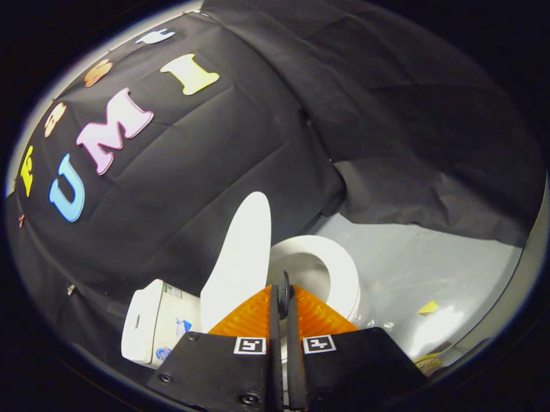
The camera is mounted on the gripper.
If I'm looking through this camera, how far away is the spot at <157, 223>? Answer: 68.5 cm
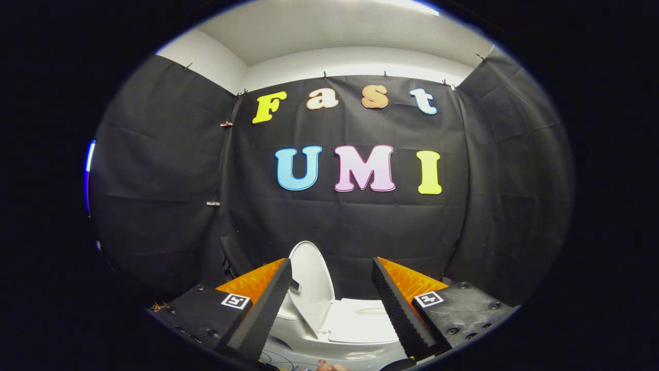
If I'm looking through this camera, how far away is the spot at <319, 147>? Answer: 103.5 cm
